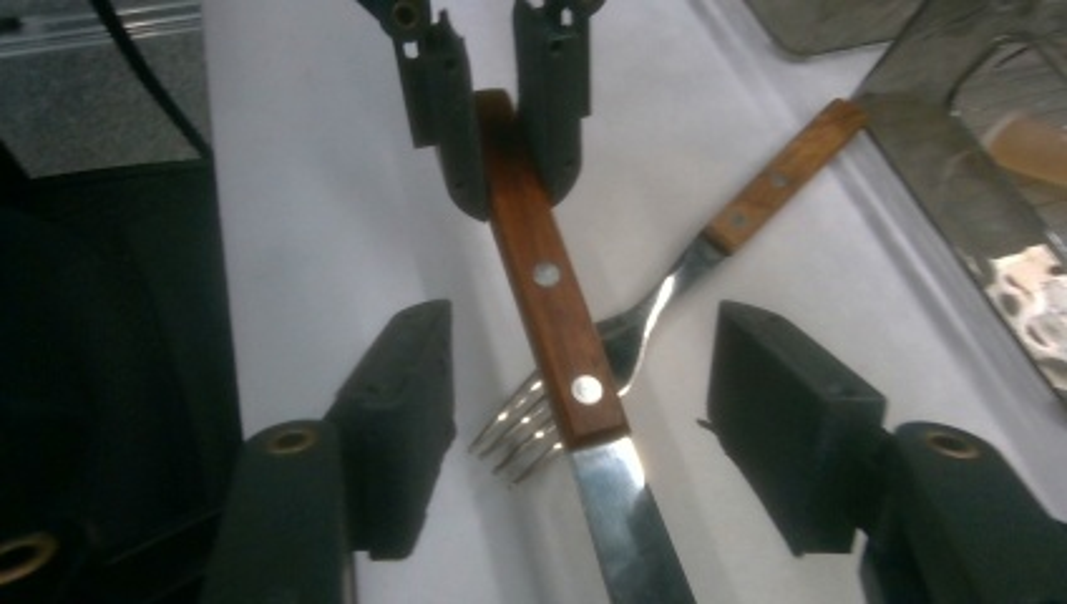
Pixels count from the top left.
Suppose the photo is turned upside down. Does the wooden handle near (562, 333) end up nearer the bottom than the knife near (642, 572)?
yes
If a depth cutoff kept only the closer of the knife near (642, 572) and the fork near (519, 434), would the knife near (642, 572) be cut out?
no
